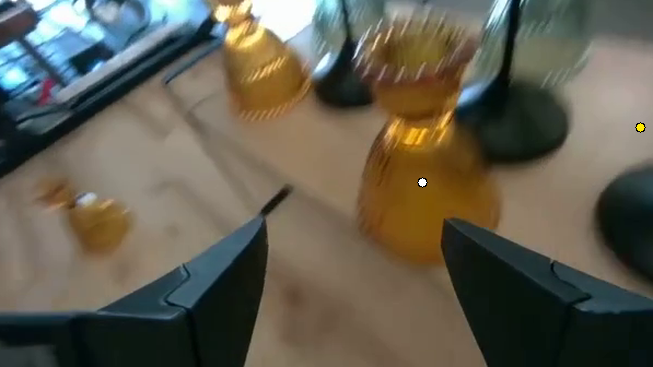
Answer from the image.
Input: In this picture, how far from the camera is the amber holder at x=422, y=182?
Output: Judging by eye, the amber holder at x=422, y=182 is 143 millimetres from the camera.
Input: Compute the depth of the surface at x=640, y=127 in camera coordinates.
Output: In this image, the depth of the surface at x=640, y=127 is roughly 171 millimetres.
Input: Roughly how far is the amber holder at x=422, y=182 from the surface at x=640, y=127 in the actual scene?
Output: distance from the amber holder at x=422, y=182 to the surface at x=640, y=127 is roughly 122 millimetres
